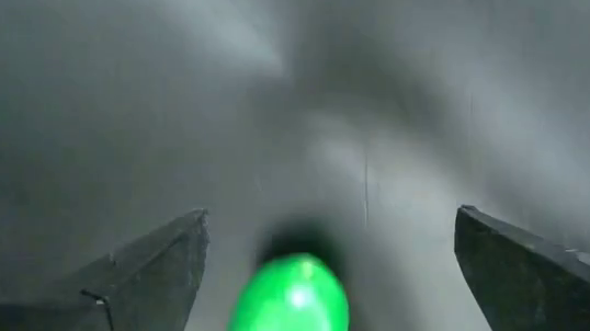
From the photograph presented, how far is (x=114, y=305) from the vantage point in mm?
63

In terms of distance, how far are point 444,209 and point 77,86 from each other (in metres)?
0.236

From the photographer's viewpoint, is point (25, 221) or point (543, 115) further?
point (25, 221)

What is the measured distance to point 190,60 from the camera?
0.206m

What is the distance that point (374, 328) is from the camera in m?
0.237

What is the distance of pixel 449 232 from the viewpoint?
210 millimetres

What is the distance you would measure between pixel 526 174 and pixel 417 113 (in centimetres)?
7.0

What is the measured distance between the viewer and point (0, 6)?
0.216m

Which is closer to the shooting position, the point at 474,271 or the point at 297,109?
the point at 474,271

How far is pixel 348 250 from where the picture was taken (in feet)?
0.735

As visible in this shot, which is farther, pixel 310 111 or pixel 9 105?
pixel 9 105

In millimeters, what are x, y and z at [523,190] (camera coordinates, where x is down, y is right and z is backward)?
(14, 128, -195)

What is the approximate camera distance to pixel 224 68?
0.670 feet

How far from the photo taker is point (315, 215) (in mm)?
221

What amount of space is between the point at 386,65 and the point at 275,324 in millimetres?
149

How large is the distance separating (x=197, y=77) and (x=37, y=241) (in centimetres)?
18.1

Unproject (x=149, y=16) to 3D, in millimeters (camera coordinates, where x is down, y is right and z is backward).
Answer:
(-84, -82, -203)

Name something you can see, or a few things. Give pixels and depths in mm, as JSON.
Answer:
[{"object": "green lime", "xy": [288, 308], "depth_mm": 186}]
